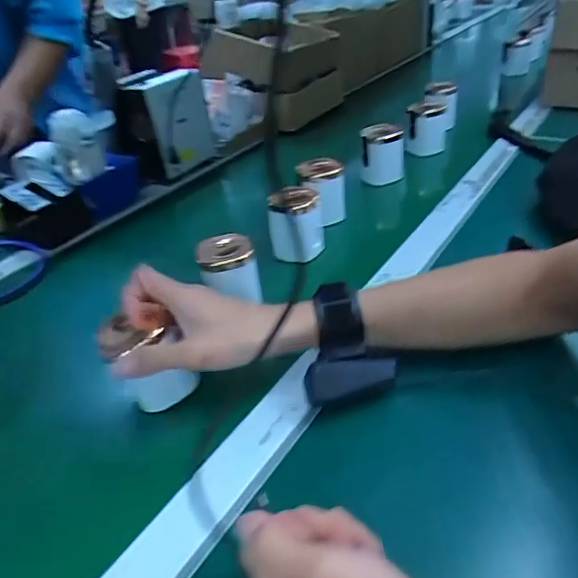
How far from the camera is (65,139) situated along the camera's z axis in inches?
27.17

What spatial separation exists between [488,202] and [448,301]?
32.3 cm

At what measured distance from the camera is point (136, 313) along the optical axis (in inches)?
15.68

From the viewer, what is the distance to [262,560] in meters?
0.239

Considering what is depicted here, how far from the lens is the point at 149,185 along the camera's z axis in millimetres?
780

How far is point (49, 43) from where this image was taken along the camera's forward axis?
3.542ft

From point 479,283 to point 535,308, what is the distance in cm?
4.6

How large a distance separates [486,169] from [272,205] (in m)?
0.357

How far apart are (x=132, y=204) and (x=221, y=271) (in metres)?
0.357

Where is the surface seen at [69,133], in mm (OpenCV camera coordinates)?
(-297, -210, 682)

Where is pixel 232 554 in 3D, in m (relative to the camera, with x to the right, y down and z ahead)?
(-0.036, 0.171, 0.324)

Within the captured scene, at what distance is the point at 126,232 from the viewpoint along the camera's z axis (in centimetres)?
74.1

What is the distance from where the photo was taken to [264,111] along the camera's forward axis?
99.0 centimetres

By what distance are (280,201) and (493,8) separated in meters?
2.387

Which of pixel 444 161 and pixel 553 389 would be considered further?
pixel 444 161

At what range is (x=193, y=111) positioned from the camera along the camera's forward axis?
2.705 feet

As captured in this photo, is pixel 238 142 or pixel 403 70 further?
pixel 403 70

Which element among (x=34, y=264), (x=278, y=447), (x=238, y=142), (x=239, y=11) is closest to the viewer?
(x=278, y=447)

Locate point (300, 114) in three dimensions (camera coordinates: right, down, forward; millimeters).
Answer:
(23, -345, 996)

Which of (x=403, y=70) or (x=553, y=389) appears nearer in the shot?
(x=553, y=389)

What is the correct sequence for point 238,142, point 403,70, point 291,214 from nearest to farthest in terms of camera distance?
point 291,214
point 238,142
point 403,70

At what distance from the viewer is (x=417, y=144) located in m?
0.813

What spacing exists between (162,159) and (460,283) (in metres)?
0.534
